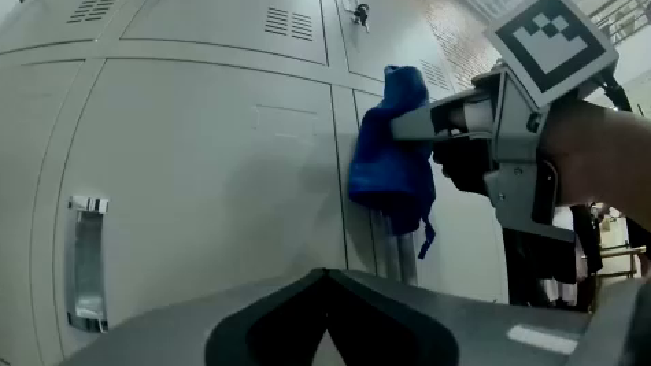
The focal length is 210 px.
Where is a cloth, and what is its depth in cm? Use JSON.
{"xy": [389, 174], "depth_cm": 18.6}
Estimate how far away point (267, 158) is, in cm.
18.3
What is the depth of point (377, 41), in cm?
32.1
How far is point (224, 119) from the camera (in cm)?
17.7
